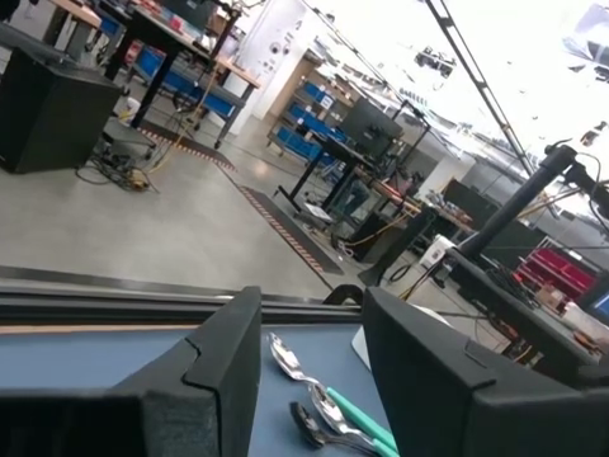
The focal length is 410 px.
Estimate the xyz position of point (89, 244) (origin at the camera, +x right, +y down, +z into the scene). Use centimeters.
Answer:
(-101.6, 7.5, 186.9)

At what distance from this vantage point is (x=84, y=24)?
80.60 inches

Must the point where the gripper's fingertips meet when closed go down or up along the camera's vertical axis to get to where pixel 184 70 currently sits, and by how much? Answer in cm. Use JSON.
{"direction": "up", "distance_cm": 146.7}

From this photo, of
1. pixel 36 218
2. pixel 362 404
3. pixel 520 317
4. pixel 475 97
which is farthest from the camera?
pixel 475 97

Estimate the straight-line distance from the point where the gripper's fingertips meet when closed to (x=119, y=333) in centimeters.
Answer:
27.8

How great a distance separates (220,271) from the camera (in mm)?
2439

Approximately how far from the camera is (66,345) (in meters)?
0.28

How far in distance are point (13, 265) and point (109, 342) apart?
1.48 meters

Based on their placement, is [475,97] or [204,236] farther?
[475,97]

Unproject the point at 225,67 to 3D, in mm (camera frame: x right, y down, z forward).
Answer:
(-725, -1457, 3703)

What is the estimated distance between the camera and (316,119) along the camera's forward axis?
545.7cm

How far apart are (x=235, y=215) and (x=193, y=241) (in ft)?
2.99

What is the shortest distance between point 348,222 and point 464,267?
141.41 inches

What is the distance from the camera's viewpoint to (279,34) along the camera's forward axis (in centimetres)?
498.4

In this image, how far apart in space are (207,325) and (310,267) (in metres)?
3.43

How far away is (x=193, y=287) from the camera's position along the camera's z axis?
2102 millimetres

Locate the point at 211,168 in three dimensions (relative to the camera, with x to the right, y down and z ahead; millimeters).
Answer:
(-980, -629, 4255)

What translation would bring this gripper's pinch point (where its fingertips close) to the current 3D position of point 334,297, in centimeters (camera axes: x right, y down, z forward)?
(4.8, 10.0, 61.0)

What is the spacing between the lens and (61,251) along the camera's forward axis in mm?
1700

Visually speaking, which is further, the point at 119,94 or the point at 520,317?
the point at 119,94

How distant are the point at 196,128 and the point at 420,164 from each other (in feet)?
8.93

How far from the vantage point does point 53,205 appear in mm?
1960

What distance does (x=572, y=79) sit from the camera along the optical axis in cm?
404.1

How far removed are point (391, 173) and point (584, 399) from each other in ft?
16.10

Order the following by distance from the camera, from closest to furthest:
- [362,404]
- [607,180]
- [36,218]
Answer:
[362,404] < [607,180] < [36,218]

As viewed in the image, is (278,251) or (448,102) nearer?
(278,251)

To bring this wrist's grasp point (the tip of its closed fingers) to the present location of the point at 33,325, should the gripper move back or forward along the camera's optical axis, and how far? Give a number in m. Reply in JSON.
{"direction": "forward", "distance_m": 0.176}
